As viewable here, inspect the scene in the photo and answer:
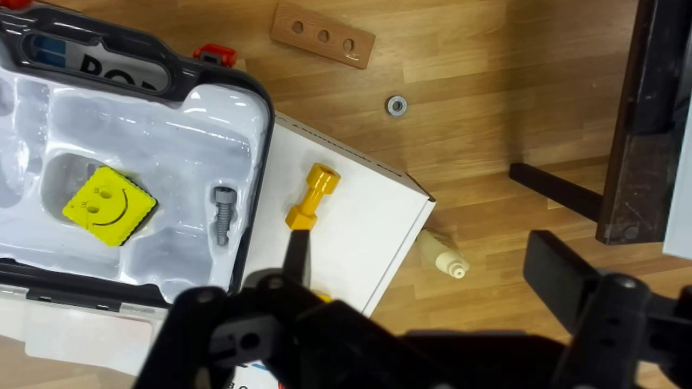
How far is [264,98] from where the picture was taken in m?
0.321

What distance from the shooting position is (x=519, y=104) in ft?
1.654

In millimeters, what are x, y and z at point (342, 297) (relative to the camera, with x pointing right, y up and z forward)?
(-4, -113, 441)

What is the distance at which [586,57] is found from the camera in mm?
496

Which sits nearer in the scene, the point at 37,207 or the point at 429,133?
the point at 37,207

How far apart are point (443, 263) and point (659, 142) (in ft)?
0.789

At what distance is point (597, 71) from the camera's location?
50.3cm

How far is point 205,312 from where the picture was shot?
0.330 ft

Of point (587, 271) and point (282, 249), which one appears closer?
point (587, 271)

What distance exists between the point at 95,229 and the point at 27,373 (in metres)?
0.317

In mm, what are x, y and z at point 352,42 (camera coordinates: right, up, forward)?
(7, 178, 458)

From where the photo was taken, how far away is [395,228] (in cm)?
42.1

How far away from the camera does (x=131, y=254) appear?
34.9 centimetres

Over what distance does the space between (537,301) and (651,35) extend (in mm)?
410

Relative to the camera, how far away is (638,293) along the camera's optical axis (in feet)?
0.362

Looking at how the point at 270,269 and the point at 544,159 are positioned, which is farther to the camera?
the point at 544,159

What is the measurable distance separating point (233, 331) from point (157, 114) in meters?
0.262
